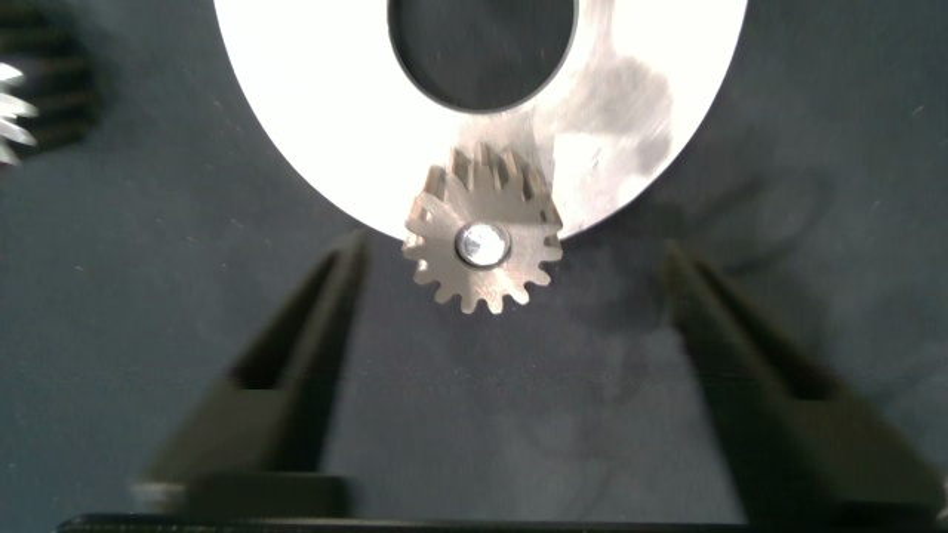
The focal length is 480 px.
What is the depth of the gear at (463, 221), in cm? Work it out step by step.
True span ≈ 3.7 cm
Edge pixels: (415, 200), (553, 261)
Span in the image = √((553 − 415)² + (261 − 200)²) = 151 px
Distance from the camera = focal length × true span / span in the image = 480 × 3.7 / 151 = 11.8 cm
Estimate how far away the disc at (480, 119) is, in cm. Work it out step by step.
True span ≈ 12.9 cm
Edge pixels: (258, 119), (701, 119)
Span in the image = 701 − 258 = 443 px
Distance from the camera = focal length × true span / span in the image = 480 × 12.9 / 443 = 14.0 cm
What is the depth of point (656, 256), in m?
0.17
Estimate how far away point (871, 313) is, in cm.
18.0
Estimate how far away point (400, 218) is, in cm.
15.2
